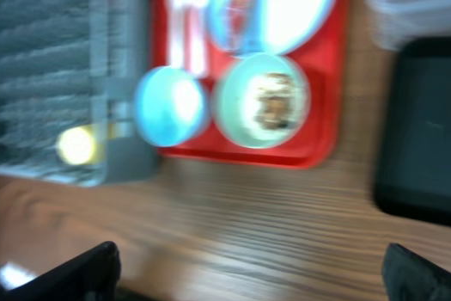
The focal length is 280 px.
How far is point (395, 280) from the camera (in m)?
0.087
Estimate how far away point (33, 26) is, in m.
0.562
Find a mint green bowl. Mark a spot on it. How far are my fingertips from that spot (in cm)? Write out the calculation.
Where the fingertips would meet: at (250, 256), depth ≈ 9.5 cm
Mint green bowl: at (234, 112), depth ≈ 39.4 cm
Forward = object depth - fingertip depth = 39.4 - 9.5 = 29.9 cm
Right of the fingertips ≈ -2.2 cm
Down from the fingertips ≈ -9.4 cm
Distance = sqrt(forward^2 + right^2 + down^2) = sqrt(29.9^2 + (-2.2)^2 + (-9.4)^2) = 31.4 cm
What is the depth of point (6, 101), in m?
0.658
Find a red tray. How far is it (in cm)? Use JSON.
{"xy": [319, 56], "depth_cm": 36.0}
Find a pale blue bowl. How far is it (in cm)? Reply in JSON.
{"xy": [172, 111], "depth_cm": 46.6}
